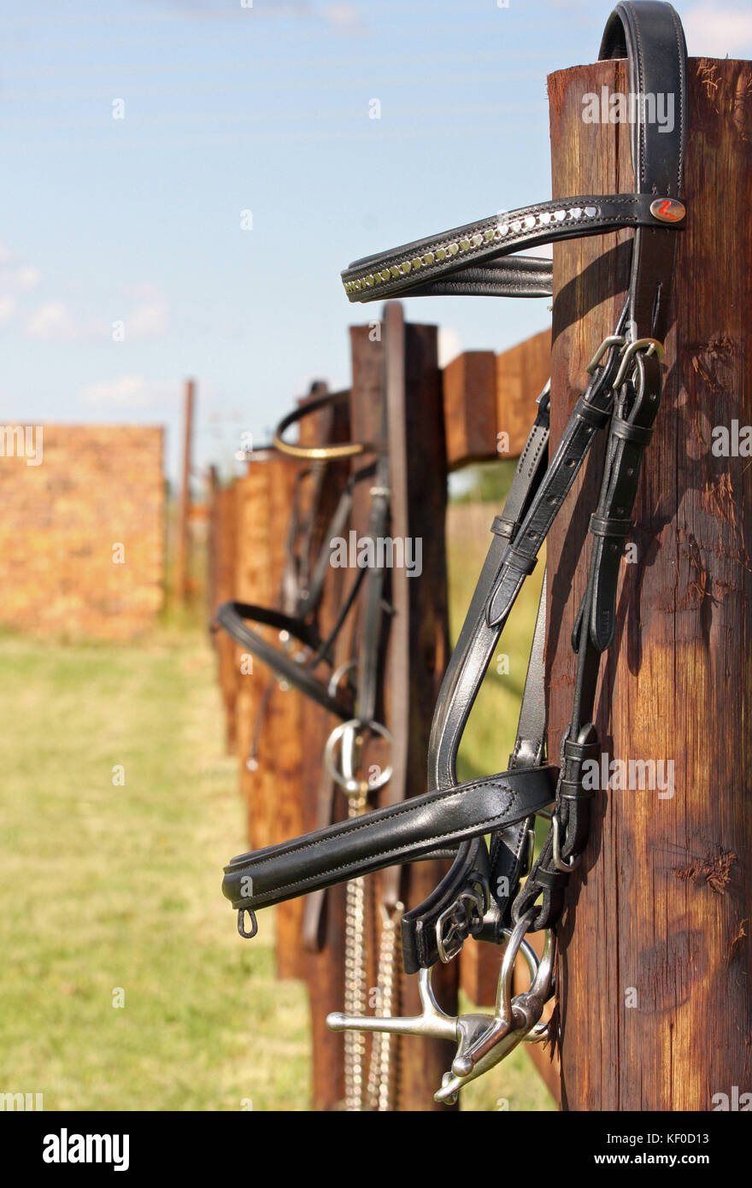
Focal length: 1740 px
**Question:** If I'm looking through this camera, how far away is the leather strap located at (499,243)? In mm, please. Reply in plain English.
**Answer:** The leather strap located at (499,243) lies at roughly 971 millimeters from the camera.

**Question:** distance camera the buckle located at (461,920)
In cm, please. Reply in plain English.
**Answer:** The buckle located at (461,920) appears at a camera distance of 101 centimeters.

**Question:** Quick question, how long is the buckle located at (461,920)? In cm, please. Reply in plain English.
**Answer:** Judging from the image, the buckle located at (461,920) is about 5 centimeters long.

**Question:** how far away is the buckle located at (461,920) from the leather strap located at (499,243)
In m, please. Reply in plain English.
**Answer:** The distance from the leather strap located at (499,243) to the buckle located at (461,920) is 0.39 meters.

